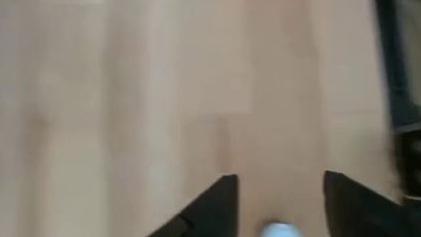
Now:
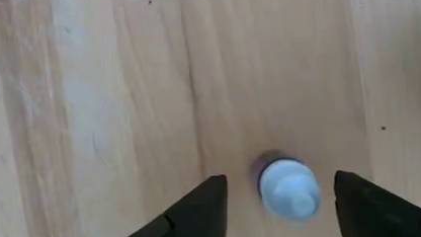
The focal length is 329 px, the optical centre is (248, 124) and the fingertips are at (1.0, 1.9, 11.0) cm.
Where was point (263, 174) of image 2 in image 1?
[266, 229]
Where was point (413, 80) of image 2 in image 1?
[366, 176]
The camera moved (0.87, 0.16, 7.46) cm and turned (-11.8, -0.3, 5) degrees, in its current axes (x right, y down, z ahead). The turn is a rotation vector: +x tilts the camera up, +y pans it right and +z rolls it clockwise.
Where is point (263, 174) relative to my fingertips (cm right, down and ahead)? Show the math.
Match in image 1: (266, 229)
Lens distortion: small
Without the rotation = (266, 229) rotated by (11.8, 0.3, -5) degrees = (273, 156)
Disparity in y = 156 - 174 = -18 px
Pixels from centre = 156 - 124 = 32 px
Depth = (focal length · move down - pixels from centre · move ahead) / disparity = (329 · 0.16 - 32 · 7.46) / (-18) = (52.64 - 238.72) / (-18) = -186.08 / (-18) = 10.3 cm
Right of the camera = (x - centre x) · depth / focal length = (263 - 248) · 10.3 / 329 = 0.5 cm
Down from the camera = (y - centre y) · depth / focal length = (174 - 124) · 10.3 / 329 = 1.6 cm
From the fingertips = (right, down, depth) - fingertips = (0.5, 1.6, 10.3) - (1.0, 1.9, 11.0) = (-0.5, -0.3, -0.7) cm
If I closed now, would that point be between the fingertips? yes
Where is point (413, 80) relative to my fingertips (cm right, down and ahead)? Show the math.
Match in image 1: (366, 176)
Lens distortion: small
Without the rotation = (366, 176) rotated by (11.8, 0.3, -5) degrees = (368, 97)
Disparity in x = 368 - 413 = -45 px
Pixels from centre = 368 - 248 = 120 px
Depth = (focal length · move right - pixels from centre · move ahead) / disparity = (329 · 0.87 - 120 · 7.46) / (-45) = (286.23 - 895.2) / (-45) = -608.97 / (-45) = 13.5 cm
Right of the camera = (x - centre x) · depth / focal length = (413 - 248) · 13.5 / 329 = 6.8 cm
Down from the camera = (y - centre y) · depth / focal length = (80 - 124) · 13.5 / 329 = -1.8 cm
From the fingertips = (right, down, depth) - fingertips = (6.8, -1.8, 13.5) - (1.0, 1.9, 11.0) = (5.8, -3.7, 2.5) cm
If I closed now, would that point be between the fingertips? no
